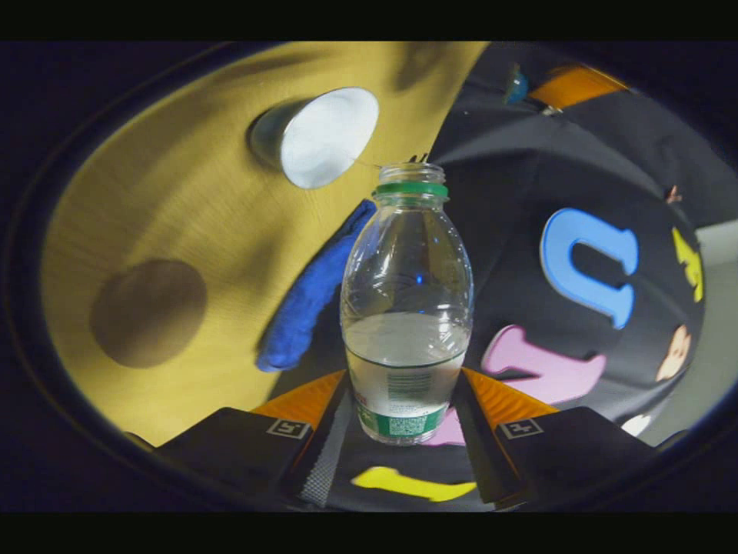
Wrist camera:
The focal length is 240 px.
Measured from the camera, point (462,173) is 51.1 centimetres away.
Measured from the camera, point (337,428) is 8.6 centimetres away.
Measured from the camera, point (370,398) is 11.1 centimetres away.
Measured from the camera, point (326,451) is 6.4 centimetres away.
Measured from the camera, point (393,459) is 33.5 centimetres away.
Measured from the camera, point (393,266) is 9.7 centimetres away.
